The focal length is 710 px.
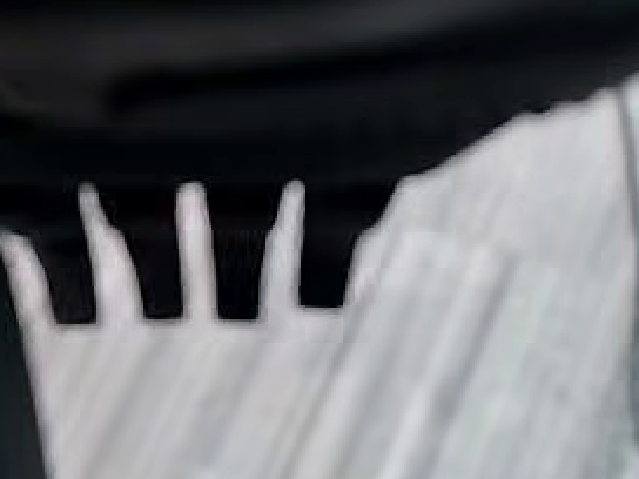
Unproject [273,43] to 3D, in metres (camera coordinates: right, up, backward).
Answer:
(-0.004, 0.015, -0.057)

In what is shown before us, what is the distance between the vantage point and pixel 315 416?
0.623 metres

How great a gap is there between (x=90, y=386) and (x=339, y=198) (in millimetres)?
605

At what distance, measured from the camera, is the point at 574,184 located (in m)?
0.732

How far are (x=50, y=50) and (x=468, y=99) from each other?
0.115ft

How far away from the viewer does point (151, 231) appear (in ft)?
0.321

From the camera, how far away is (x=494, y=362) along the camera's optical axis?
25.70 inches

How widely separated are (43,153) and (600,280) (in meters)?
0.685

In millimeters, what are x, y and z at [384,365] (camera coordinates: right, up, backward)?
(58, -115, -648)

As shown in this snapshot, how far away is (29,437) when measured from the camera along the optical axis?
88mm

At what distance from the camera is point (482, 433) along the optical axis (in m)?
0.624

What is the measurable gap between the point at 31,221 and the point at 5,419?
26mm

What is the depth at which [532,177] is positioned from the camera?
735 mm

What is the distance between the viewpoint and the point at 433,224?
28.10 inches

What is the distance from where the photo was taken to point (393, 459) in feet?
2.002

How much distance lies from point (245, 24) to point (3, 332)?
5.1 cm

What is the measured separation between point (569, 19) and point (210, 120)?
0.030 m

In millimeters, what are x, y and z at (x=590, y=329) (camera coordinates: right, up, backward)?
(241, -84, -668)
